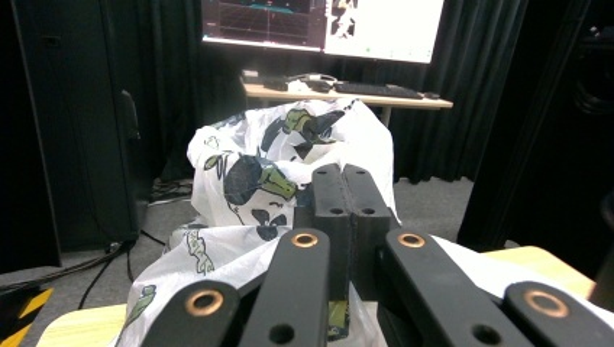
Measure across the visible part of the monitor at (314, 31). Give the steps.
True size ≈ 115.1 cm
Edges: (203, 31), (436, 31)
Size in the image = 436 - 203 = 233 px
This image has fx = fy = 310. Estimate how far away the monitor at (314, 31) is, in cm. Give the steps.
Distance = focal length × true size / size in the image = 310 × 115.1 / 233 = 153.1 cm
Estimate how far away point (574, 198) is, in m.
1.251
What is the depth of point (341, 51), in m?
1.646
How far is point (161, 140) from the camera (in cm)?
181.1
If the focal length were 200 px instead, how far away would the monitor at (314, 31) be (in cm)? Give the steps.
Distance = focal length × true size / size in the image = 200 × 115.1 / 233 = 98.8 cm
